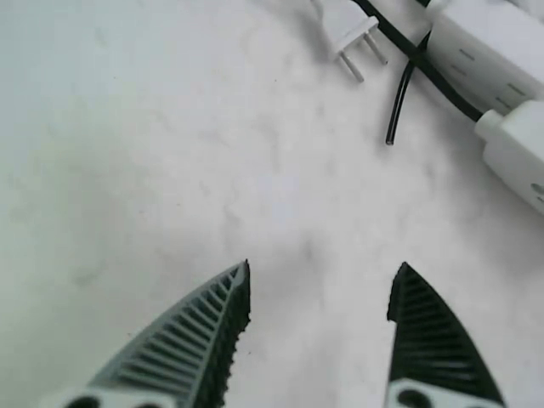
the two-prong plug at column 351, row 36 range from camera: 6.3 inches
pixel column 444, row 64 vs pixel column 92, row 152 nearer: pixel column 444, row 64
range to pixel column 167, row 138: 6.7 inches
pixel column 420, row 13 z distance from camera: 6.1 inches
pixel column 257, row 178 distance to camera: 6.3 inches
